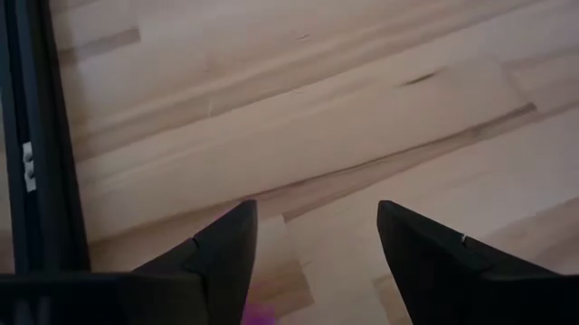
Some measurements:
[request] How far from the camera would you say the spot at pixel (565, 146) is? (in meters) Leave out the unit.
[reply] 0.164
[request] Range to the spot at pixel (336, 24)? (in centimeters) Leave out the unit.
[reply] 19.5
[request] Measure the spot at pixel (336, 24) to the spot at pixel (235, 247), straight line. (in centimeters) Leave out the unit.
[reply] 17.1
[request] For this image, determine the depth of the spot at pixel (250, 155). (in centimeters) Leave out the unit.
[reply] 17.0
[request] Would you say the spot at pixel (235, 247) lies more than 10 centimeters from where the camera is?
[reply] No
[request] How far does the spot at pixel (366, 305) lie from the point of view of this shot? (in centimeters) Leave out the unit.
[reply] 14.4
